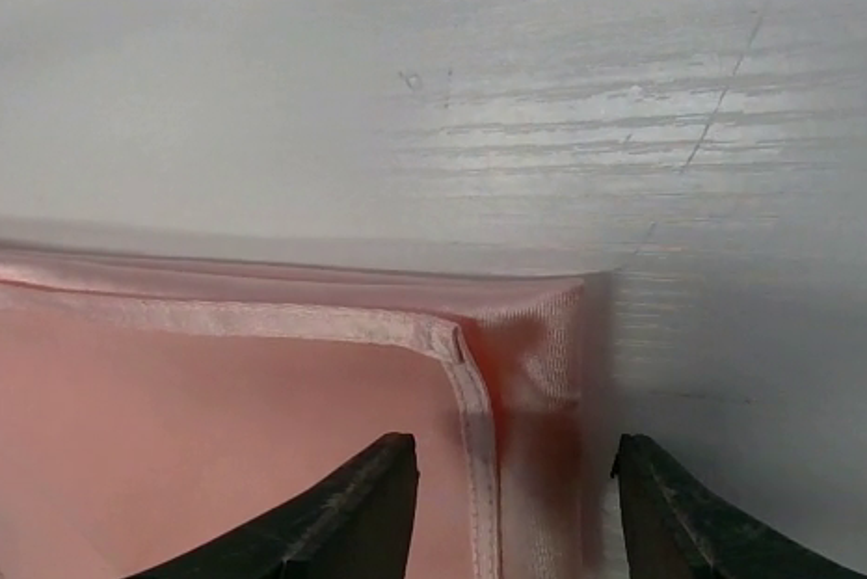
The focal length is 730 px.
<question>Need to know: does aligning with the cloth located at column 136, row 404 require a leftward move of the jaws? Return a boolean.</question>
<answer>true</answer>
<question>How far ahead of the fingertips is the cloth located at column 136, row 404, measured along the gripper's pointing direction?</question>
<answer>around 4.4 cm</answer>
